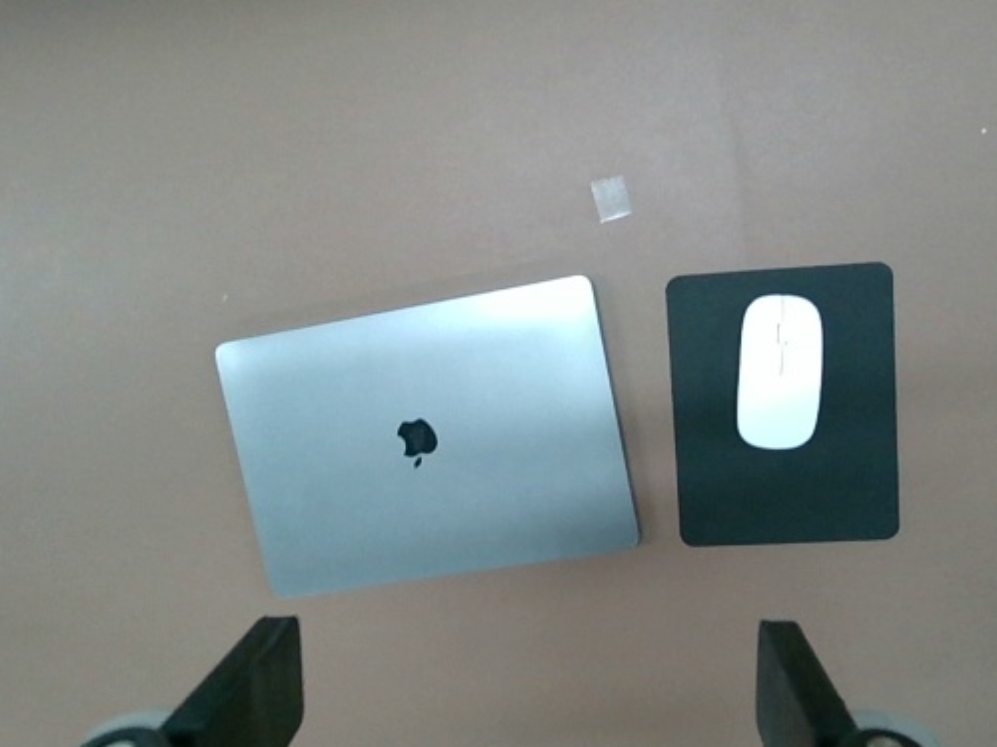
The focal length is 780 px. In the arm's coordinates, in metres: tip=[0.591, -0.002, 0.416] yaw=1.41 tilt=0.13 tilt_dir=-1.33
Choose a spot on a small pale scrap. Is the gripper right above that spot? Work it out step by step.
Small pale scrap: pixel (610, 196)
Going straight down, the gripper lands at: (633, 350)
Error right in the image ~ -0.015 m
Error up in the image ~ 0.114 m
Image right, in the arm's axes = (cos(yaw), sin(yaw)) = (cos(1.41), sin(1.41)) = (0.160, 0.987)
Image up, in the arm's axes = (-sin(yaw), cos(yaw)) = (-0.987, 0.160)
Move = error right * image right + error up * image up = -0.015 * (0.160, 0.987) + 0.114 * (-0.987, 0.160) = (-0.115, 0.003) m
New position = tip + move = (0.591, -0.002) + (-0.115, 0.003) = (0.476, 0.001) m
Length of the move = sqrt((-0.115)**2 + 0.003**2) = 0.115 m
Lined up (within 0.02 m)? 0.115 >= 0.02, so no
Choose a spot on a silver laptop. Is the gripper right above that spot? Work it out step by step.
Silver laptop: pixel (434, 438)
Going straight down, the gripper lands at: (633, 350)
Error right in the image ~ -0.152 m
Error up in the image ~ -0.065 m
Image right, in the arm's axes = (cos(yaw), sin(yaw)) = (cos(1.41), sin(1.41)) = (0.160, 0.987)
Image up, in the arm's axes = (-sin(yaw), cos(yaw)) = (-0.987, 0.160)
Move = error right * image right + error up * image up = -0.152 * (0.160, 0.987) + (-0.065) * (-0.987, 0.160) = (0.040, -0.160) m
New position = tip + move = (0.591, -0.002) + (0.040, -0.160) = (0.631, -0.162) m
Length of the move = sqrt(0.040**2 + (-0.160)**2) = 0.165 m
Lined up (within 0.02 m)? 0.165 >= 0.02, so no
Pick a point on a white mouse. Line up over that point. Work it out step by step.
White mouse: pixel (780, 356)
Going straight down, the gripper lands at: (633, 350)
Error right in the image ~ 0.107 m
Error up in the image ~ -0.005 m
Image right, in the arm's axes = (cos(yaw), sin(yaw)) = (cos(1.41), sin(1.41)) = (0.160, 0.987)
Image up, in the arm's axes = (-sin(yaw), cos(yaw)) = (-0.987, 0.160)
Move = error right * image right + error up * image up = 0.107 * (0.160, 0.987) + (-0.005) * (-0.987, 0.160) = (0.022, 0.105) m
New position = tip + move = (0.591, -0.002) + (0.022, 0.105) = (0.613, 0.103) m
Length of the move = sqrt(0.022**2 + 0.105**2) = 0.107 m
Lined up already (within 0.02 m)? 0.107 >= 0.02, so no
